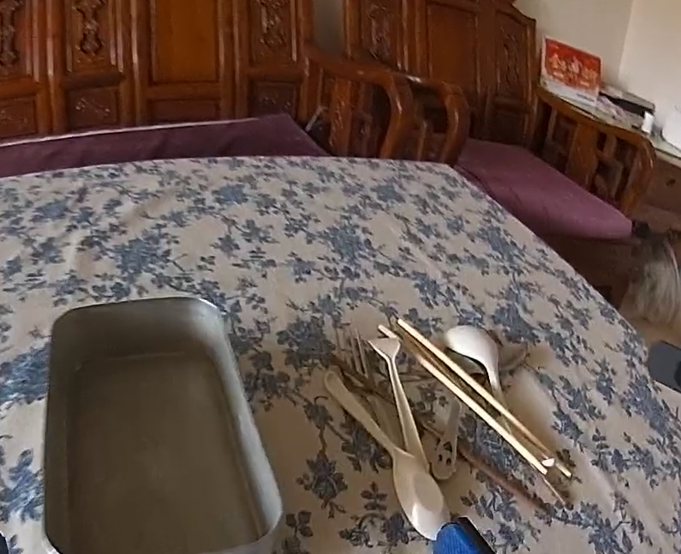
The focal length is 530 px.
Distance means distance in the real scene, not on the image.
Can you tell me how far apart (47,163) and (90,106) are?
0.964ft

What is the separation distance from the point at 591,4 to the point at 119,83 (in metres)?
1.74

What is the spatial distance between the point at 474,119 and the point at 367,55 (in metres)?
0.41

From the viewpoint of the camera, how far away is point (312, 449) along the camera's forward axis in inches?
13.65

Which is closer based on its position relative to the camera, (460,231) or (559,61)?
(460,231)

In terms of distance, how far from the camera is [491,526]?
12.51 inches

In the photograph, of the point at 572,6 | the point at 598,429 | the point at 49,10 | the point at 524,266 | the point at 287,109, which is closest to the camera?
the point at 598,429

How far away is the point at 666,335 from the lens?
168.4cm

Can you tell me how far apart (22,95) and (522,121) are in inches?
60.56

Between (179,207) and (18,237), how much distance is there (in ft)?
0.66

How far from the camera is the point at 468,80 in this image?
1.60m

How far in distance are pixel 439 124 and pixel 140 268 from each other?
852 mm

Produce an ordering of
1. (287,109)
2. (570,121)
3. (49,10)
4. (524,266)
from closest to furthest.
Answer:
(524,266)
(49,10)
(287,109)
(570,121)

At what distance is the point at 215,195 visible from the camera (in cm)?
67.1

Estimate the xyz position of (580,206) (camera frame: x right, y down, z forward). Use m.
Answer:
(0.620, -0.201, 1.253)

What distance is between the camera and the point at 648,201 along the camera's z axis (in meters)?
1.48

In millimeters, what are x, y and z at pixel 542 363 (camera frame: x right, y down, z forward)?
(202, 75, 489)

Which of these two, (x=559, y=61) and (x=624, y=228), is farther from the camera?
(x=559, y=61)

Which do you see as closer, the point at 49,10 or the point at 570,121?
the point at 49,10

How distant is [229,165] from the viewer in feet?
2.54

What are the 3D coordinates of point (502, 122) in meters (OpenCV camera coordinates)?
(0.562, -0.533, 1.688)

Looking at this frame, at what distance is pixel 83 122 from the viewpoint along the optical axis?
1.24m

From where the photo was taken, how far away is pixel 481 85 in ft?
5.33
